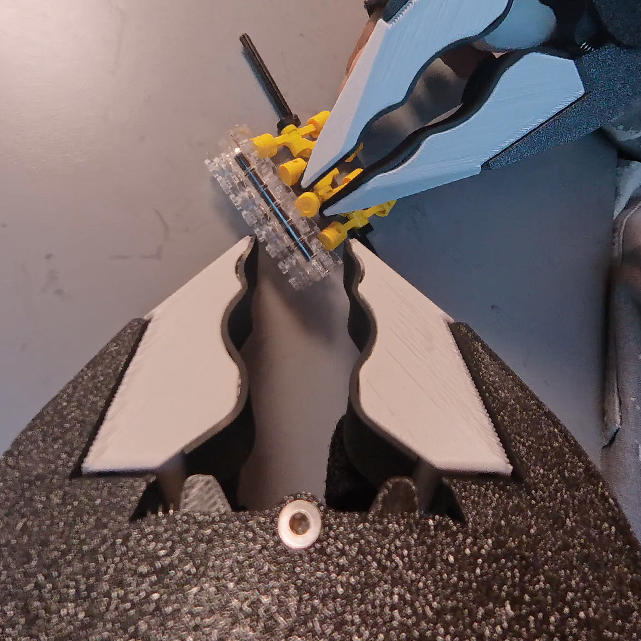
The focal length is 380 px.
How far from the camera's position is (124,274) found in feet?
0.436

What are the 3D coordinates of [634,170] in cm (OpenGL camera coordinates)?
(22.2, 10.9, -26.7)

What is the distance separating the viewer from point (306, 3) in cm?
18.2

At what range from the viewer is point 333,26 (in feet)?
0.616

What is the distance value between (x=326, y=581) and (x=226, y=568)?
13mm

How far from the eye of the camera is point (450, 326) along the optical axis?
96 mm

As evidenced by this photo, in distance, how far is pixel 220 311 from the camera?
97 mm

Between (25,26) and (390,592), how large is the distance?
0.201 meters

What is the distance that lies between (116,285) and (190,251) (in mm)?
29

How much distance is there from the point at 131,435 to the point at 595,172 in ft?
1.074

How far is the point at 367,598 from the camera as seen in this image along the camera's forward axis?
49mm

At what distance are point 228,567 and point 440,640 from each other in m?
0.026

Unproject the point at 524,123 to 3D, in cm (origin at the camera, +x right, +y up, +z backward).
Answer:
(7.4, 7.3, -13.5)

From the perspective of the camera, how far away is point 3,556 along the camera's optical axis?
54mm

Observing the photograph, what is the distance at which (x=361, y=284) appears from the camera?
10.9 cm

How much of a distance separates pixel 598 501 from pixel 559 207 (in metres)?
0.236

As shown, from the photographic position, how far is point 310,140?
0.554 feet

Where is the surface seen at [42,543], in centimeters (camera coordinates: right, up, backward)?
(-3.9, -3.1, -5.5)
